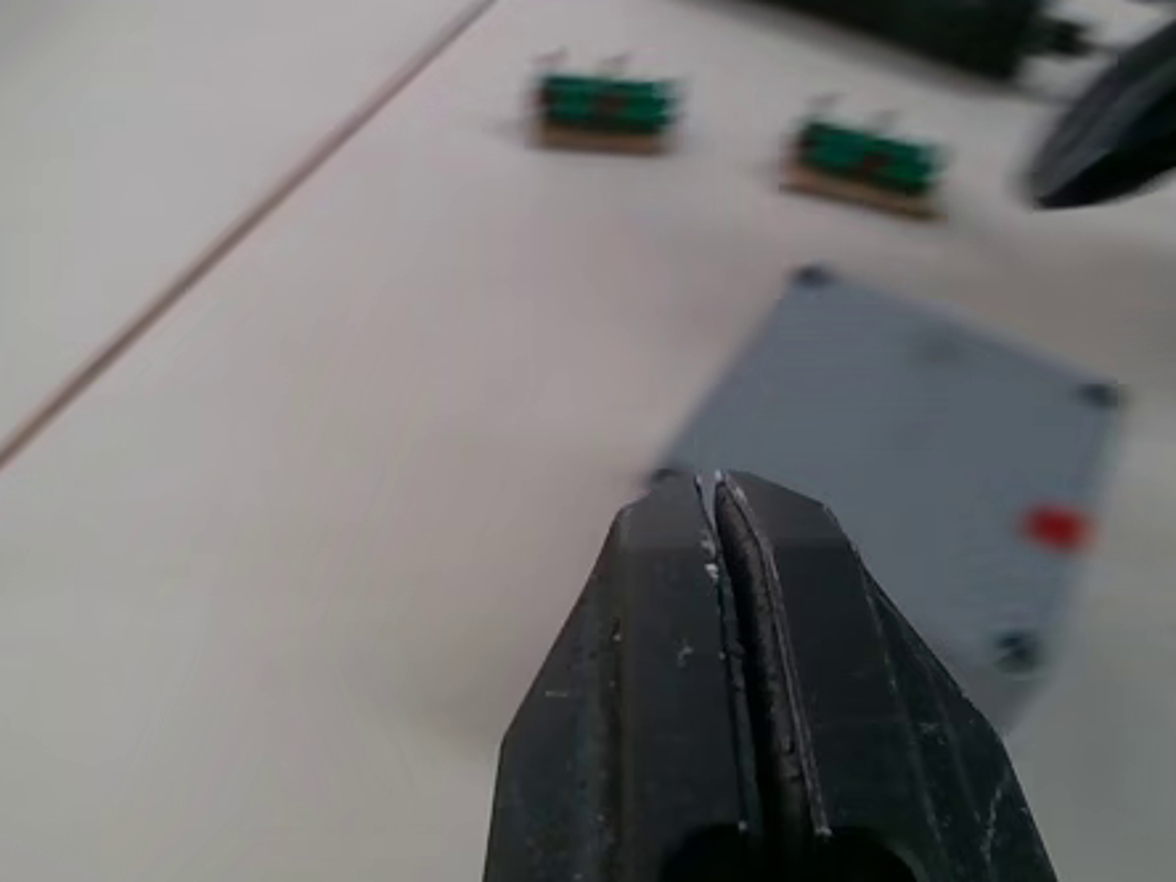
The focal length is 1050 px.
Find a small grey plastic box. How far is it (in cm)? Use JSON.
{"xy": [954, 446], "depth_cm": 18.9}
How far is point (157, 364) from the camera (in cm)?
26.0
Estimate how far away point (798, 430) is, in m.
0.188
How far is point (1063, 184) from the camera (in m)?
0.242
